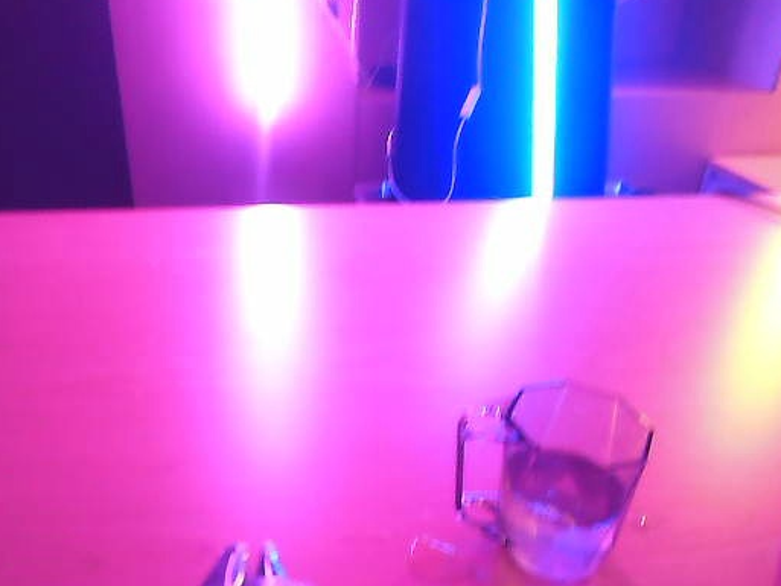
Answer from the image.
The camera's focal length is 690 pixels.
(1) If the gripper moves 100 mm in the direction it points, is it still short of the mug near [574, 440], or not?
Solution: yes
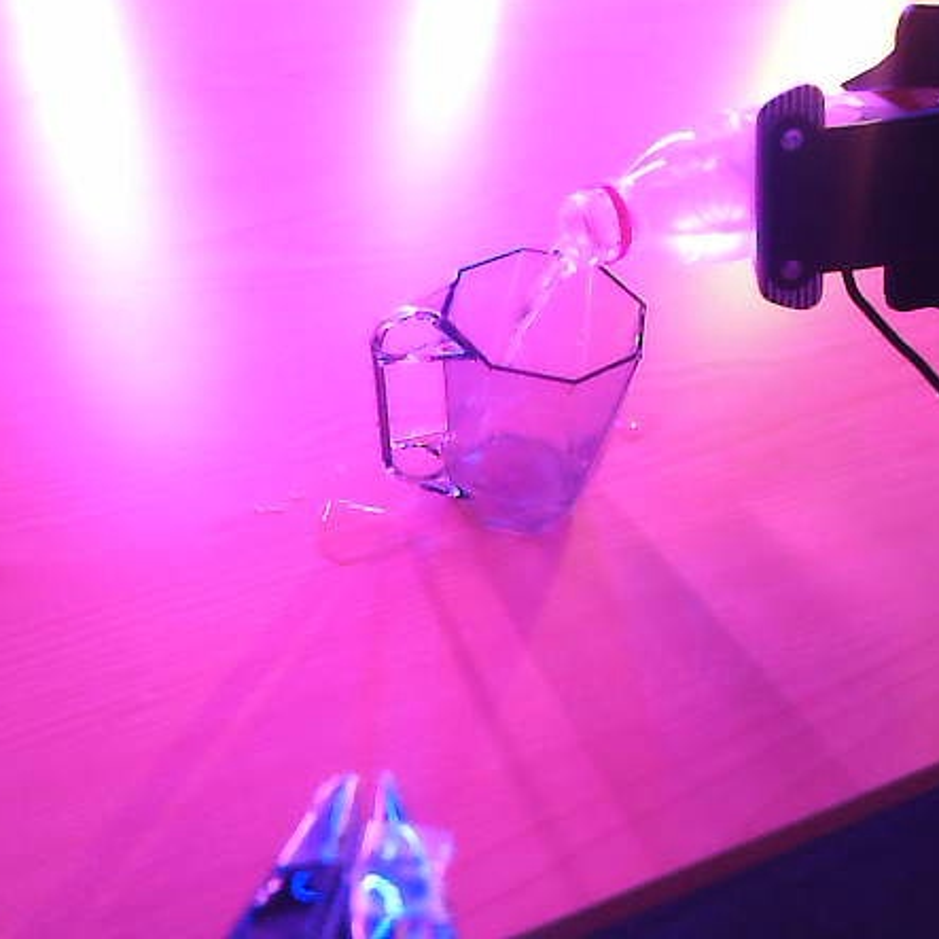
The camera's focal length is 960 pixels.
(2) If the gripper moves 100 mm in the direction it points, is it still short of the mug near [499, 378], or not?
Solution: yes
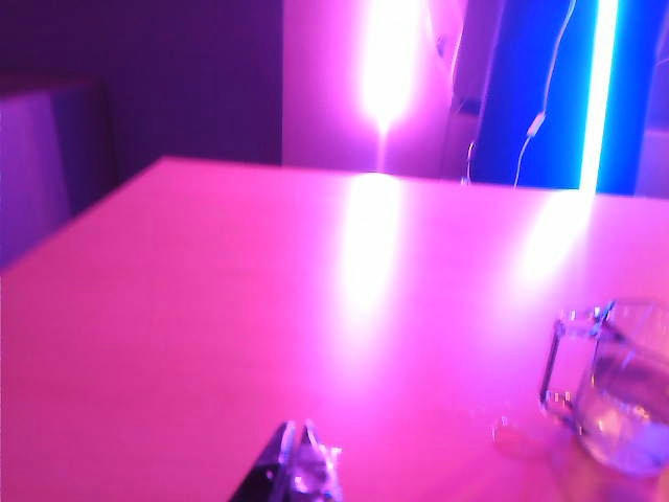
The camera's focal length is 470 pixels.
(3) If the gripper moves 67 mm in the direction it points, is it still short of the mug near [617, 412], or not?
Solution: yes
